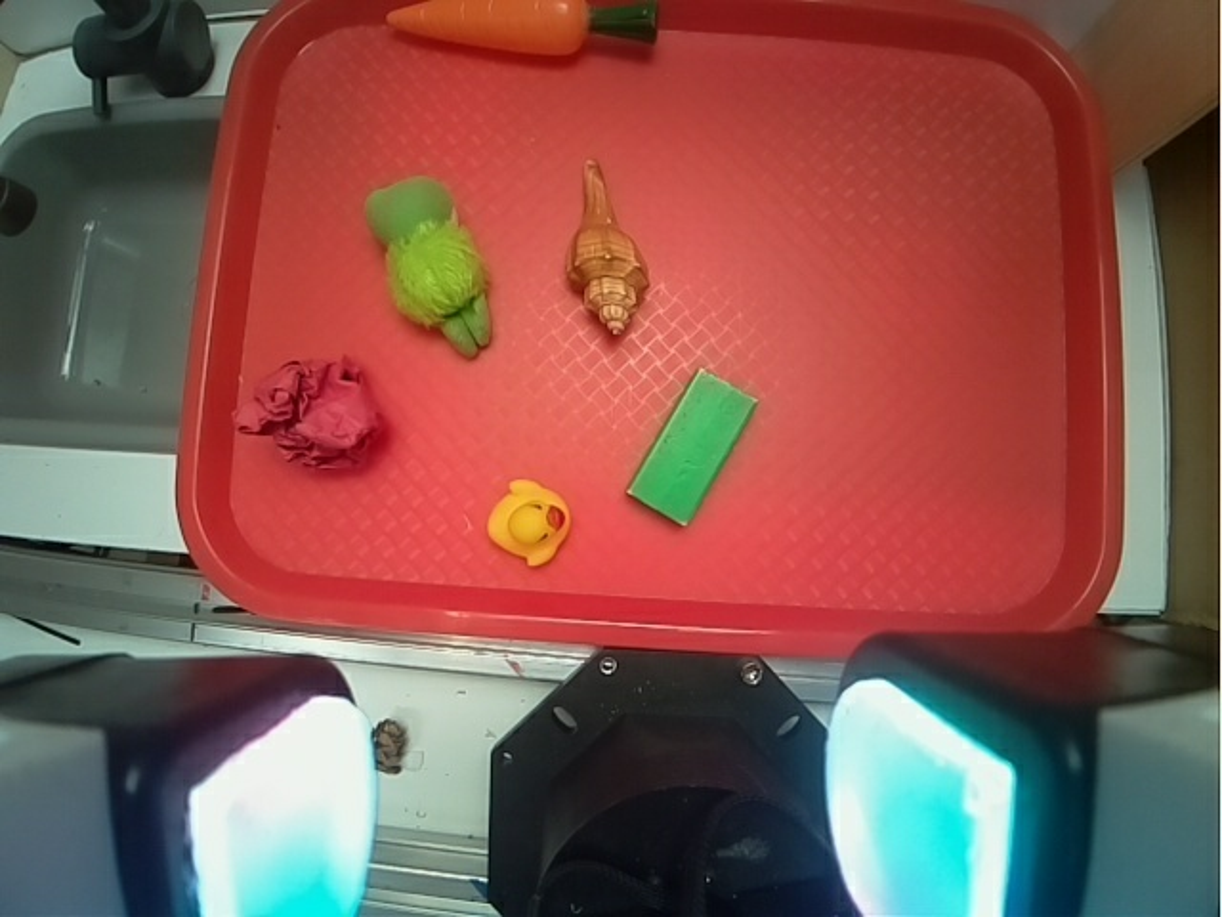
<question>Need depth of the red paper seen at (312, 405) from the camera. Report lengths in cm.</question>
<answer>25.1 centimetres</answer>
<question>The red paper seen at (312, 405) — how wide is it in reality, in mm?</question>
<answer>47 millimetres</answer>
